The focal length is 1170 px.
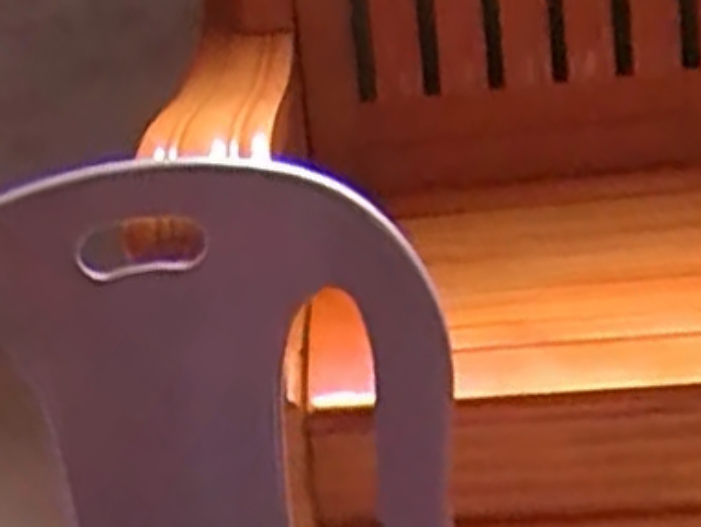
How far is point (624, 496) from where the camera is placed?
1143 millimetres

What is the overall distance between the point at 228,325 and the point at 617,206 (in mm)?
855

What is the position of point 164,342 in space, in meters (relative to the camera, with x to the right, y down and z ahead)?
(-0.128, 0.054, 0.803)

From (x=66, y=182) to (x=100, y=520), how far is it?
0.782ft

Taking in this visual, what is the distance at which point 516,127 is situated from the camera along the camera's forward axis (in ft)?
5.15

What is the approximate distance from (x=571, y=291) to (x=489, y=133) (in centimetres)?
33.2

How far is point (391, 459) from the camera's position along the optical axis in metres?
0.72

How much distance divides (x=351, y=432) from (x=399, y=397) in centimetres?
35.3

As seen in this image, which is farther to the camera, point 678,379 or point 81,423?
point 678,379

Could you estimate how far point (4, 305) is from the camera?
0.86 meters

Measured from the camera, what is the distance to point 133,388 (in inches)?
32.07

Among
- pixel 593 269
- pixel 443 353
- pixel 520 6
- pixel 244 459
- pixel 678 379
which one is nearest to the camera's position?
pixel 443 353

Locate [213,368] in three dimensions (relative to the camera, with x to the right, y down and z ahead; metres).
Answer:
(-0.092, 0.070, 0.786)

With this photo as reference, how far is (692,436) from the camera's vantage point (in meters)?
1.11

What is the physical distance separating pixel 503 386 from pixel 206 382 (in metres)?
0.40

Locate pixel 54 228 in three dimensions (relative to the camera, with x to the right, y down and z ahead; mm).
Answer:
(-217, -25, 844)

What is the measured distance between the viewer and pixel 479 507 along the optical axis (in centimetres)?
112.5

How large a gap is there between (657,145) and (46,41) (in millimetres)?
830

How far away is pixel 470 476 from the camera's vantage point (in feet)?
3.64

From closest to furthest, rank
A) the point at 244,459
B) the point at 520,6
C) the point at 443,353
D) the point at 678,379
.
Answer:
the point at 443,353 < the point at 244,459 < the point at 678,379 < the point at 520,6

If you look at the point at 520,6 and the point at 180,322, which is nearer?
the point at 180,322

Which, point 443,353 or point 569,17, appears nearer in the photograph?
point 443,353

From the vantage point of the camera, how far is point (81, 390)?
0.83 meters
